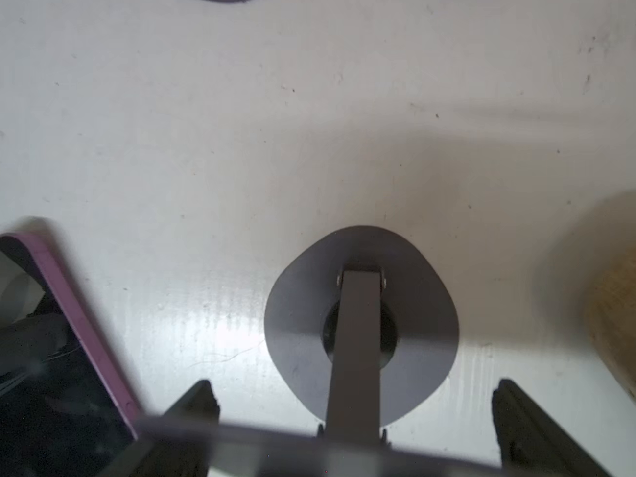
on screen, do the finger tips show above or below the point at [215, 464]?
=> above
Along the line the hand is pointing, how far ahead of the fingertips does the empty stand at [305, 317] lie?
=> 5.0cm
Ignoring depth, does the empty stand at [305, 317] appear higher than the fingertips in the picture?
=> yes
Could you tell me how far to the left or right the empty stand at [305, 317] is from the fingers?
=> left: 2.0cm
